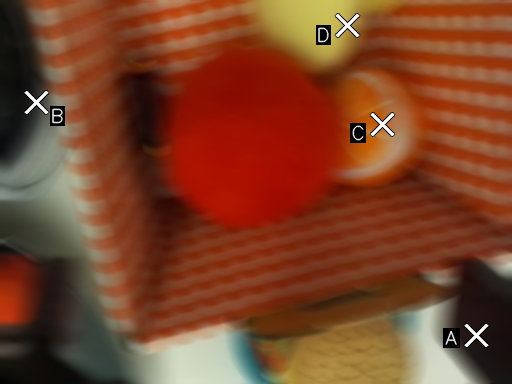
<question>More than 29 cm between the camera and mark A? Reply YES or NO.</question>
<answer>NO</answer>
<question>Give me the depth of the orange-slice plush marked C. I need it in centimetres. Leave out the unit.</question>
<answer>33.0</answer>
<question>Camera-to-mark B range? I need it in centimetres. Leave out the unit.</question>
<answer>26.9</answer>
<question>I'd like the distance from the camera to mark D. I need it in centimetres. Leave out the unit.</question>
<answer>31.9</answer>
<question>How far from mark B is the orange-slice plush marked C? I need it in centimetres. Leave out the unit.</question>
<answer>15.7</answer>
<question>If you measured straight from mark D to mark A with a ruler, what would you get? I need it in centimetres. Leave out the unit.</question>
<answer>19.3</answer>
